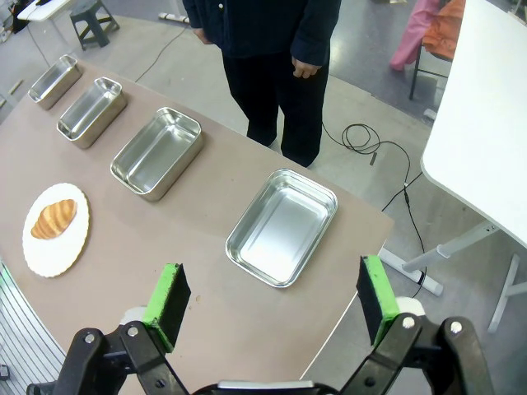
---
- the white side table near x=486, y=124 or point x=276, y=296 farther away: the white side table near x=486, y=124
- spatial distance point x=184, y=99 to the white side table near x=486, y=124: 1738 millimetres
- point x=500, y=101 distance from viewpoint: 630 millimetres
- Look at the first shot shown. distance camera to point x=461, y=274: 1277 millimetres
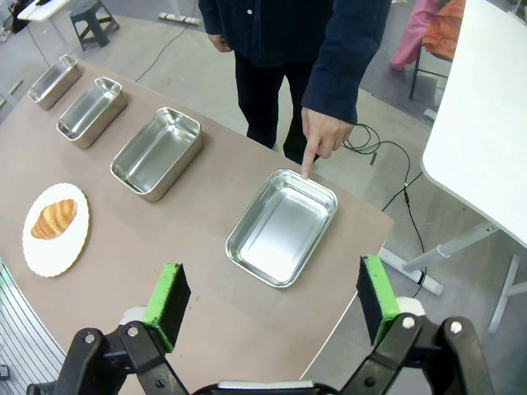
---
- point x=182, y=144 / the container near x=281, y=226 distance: 278 millimetres
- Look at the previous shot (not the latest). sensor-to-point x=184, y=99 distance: 1851 millimetres
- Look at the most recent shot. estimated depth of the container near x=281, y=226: 528 millimetres
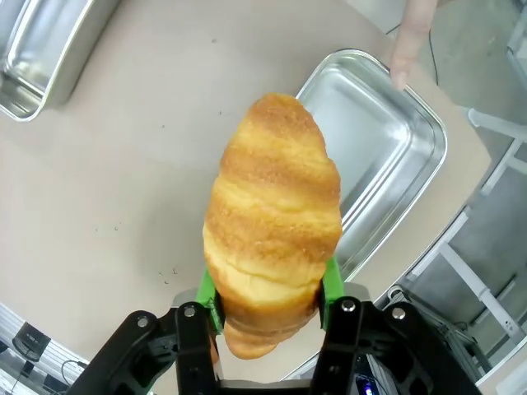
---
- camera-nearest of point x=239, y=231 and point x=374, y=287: point x=239, y=231
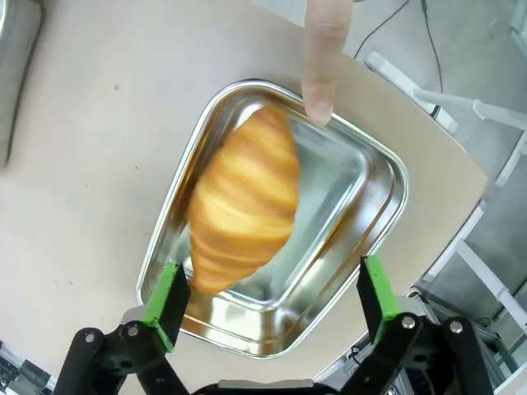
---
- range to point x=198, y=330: 213 millimetres
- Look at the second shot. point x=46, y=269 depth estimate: 515 millimetres
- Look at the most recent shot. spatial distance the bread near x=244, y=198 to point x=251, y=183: 9 millimetres
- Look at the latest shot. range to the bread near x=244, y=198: 163 millimetres
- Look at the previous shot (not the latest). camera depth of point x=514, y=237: 1379 millimetres
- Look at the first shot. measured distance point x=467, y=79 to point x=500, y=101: 122 millimetres
